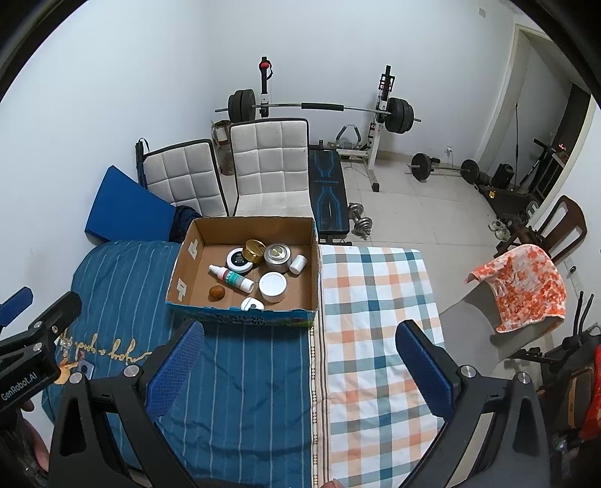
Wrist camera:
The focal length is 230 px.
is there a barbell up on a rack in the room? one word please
yes

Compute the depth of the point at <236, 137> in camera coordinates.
around 1.05 m

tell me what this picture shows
it's a view past black and blue gripper jaws of a box of small containers on a fabric-covered surface, with chairs and weightlifting gear behind it in a white-walled room.

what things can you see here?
there's an open cardboard box with jars and a bottle in it, a striped blue cover, a checkered cloth, padded white chairs, a barbell on a rack, some dumbbells and an orange and white cloth on a grey chair.

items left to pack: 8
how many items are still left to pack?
there are 8 items left to pack.

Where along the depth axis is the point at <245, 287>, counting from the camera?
around 0.58 m

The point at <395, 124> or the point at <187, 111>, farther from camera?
the point at <395, 124>

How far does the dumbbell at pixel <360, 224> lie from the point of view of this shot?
around 1.64 m

